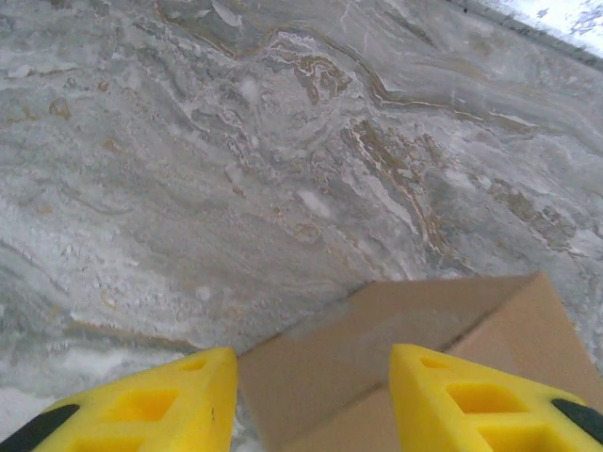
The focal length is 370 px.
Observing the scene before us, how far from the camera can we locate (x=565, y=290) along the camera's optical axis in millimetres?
384

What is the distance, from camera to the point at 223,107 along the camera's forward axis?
11.87 inches

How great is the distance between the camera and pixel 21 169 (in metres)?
0.248

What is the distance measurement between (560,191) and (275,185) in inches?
12.79

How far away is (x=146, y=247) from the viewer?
265mm

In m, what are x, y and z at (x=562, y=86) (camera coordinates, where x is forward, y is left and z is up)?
(0.441, -0.309, 0.170)

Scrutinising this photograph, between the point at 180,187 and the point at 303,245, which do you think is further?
the point at 303,245

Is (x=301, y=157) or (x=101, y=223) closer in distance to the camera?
(x=101, y=223)

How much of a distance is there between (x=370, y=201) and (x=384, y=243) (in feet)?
0.130

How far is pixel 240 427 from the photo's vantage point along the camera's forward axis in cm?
26.3

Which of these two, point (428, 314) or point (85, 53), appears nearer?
point (428, 314)

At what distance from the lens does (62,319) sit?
0.240m

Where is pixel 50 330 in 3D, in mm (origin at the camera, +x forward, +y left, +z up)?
(237, 166, -68)

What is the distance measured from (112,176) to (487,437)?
277mm

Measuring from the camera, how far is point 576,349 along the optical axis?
6.06 inches

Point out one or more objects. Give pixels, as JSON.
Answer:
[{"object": "plain brown cardboard box", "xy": [376, 321]}]

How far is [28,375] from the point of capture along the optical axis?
230 millimetres

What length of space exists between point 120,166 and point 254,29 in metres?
0.167
